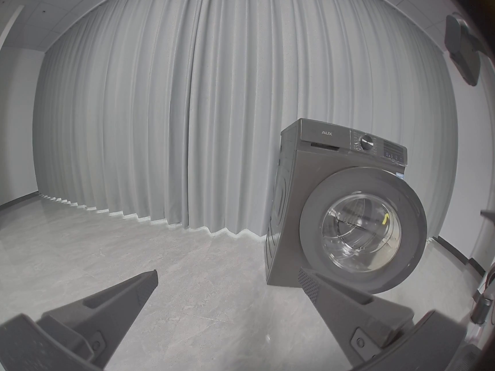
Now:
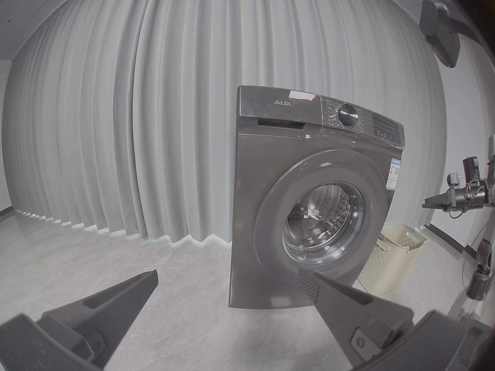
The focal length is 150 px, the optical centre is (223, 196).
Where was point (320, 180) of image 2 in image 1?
[346, 185]
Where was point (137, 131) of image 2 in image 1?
[192, 134]
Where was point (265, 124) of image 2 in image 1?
[314, 146]
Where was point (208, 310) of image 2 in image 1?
[249, 287]
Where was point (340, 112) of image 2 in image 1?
[361, 140]
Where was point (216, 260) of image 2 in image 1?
[251, 250]
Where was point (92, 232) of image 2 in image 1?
[131, 220]
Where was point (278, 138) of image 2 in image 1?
[322, 155]
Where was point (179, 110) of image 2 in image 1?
[230, 120]
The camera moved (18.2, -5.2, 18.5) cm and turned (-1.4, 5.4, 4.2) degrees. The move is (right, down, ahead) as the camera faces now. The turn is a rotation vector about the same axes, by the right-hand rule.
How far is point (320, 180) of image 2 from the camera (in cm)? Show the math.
Match in image 1: (346, 185)
Lens distortion: too large to triangulate
Depth by eye ~ 37.1 cm
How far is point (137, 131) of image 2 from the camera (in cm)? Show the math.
Match in image 1: (192, 134)
Lens distortion: too large to triangulate
Depth by eye ~ 81.1 cm
